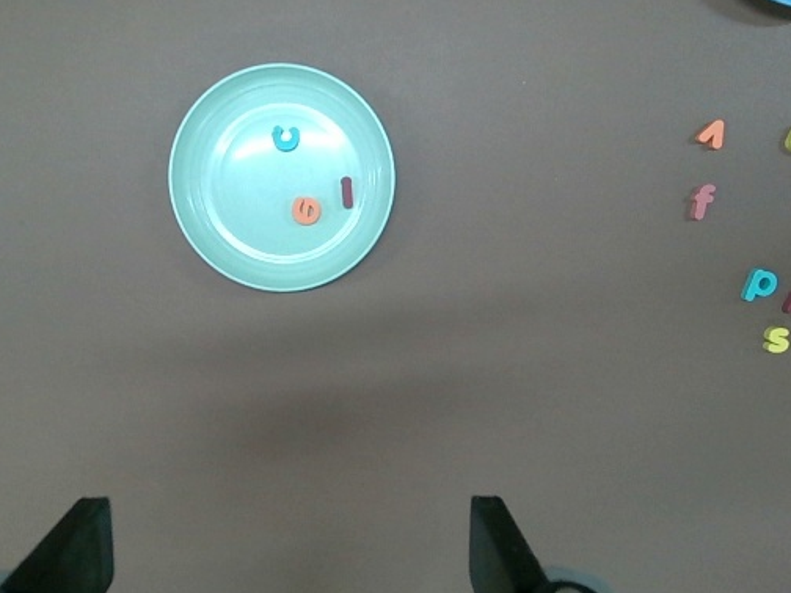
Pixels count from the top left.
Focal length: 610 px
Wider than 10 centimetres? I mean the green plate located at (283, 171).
Yes.
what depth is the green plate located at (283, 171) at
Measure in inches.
22
